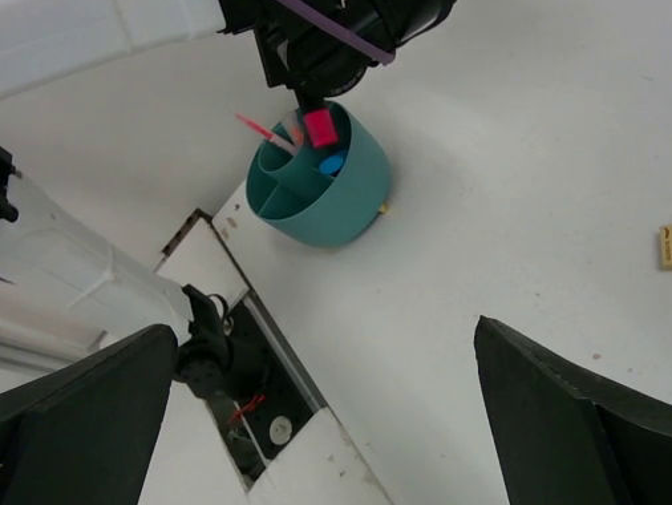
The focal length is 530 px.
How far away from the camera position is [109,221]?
2.490 ft

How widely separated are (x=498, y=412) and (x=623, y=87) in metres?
0.449

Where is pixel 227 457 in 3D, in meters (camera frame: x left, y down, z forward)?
(0.121, 0.229, 0.579)

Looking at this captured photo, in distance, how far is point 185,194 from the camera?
2.596 feet

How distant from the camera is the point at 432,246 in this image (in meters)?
0.529

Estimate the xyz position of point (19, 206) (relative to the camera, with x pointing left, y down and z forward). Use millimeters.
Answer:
(209, -30, 347)

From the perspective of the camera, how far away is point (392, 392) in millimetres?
488

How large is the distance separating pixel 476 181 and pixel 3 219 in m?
0.405

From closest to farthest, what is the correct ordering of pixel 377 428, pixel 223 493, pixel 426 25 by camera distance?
1. pixel 426 25
2. pixel 377 428
3. pixel 223 493

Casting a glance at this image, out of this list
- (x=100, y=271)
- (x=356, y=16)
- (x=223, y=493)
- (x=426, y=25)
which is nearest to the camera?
(x=356, y=16)

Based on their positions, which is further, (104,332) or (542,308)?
(104,332)

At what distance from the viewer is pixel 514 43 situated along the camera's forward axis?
568 mm

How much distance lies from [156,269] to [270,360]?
0.332 metres

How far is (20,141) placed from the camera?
0.648 meters

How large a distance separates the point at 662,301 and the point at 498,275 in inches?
5.15

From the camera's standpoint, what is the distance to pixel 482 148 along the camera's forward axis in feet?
1.767

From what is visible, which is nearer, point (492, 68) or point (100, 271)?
point (100, 271)

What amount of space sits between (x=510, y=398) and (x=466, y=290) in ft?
1.233

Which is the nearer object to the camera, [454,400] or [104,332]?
[454,400]

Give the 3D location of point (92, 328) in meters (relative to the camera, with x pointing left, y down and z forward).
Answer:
(0.387, 0.122, 0.832)

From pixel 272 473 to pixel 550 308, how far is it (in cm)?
31.9

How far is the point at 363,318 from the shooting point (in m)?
0.544

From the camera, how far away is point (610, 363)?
0.386m
